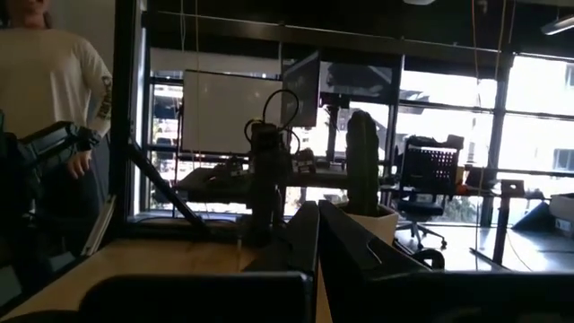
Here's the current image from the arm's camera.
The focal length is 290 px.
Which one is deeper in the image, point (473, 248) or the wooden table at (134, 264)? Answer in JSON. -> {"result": "point (473, 248)"}
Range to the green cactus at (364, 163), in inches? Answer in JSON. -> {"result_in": 24.4}
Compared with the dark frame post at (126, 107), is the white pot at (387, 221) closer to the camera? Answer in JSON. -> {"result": true}
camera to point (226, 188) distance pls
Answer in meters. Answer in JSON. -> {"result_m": 1.135}
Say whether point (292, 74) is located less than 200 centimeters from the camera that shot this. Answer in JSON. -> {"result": true}
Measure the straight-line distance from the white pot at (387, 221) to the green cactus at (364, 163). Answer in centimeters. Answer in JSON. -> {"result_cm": 12.7}
